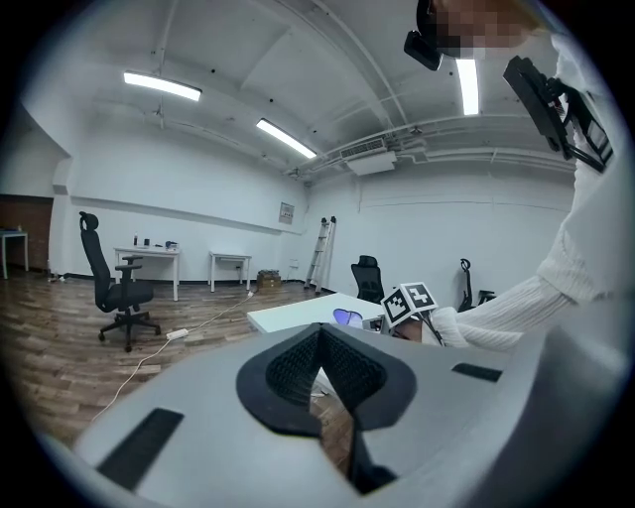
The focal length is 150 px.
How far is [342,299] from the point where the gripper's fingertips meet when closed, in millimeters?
778

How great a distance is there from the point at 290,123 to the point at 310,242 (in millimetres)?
2825

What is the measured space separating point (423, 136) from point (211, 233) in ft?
14.062

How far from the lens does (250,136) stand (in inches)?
97.92

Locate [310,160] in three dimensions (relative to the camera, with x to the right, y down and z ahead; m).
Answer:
(-0.165, -1.919, 2.814)

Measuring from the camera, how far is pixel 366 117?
199.7 centimetres

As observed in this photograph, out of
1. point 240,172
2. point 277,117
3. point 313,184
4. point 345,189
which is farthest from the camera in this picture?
point 313,184

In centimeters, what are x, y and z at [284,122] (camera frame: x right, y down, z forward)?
(-59.7, -230.5, 212.2)

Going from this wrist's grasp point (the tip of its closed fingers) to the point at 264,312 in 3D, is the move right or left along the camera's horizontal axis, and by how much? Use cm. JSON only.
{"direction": "left", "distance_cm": 21.6}

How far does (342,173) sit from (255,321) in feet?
12.685

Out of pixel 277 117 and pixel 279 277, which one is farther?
pixel 279 277

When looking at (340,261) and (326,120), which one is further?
(340,261)

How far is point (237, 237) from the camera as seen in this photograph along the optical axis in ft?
10.178

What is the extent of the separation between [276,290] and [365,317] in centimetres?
293.4

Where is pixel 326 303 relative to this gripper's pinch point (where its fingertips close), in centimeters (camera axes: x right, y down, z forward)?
(3.8, 20.8, 63.8)

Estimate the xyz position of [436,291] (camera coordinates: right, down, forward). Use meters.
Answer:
(1.957, 0.643, 2.066)

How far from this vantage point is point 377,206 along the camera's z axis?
9.583 feet

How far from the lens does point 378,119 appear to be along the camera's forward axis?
198.3 cm

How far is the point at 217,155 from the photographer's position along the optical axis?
2458mm

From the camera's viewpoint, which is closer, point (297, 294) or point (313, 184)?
point (297, 294)

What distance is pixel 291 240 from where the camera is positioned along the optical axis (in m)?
4.102

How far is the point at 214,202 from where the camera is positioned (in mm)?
2619

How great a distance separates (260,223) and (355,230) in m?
2.223

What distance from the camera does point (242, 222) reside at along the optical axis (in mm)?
3132

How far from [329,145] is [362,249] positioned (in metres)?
2.407

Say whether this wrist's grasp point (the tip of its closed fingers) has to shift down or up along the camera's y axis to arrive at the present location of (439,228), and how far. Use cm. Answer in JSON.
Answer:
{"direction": "up", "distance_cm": 45.6}

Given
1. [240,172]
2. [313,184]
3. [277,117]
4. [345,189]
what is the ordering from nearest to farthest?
[277,117] → [240,172] → [345,189] → [313,184]
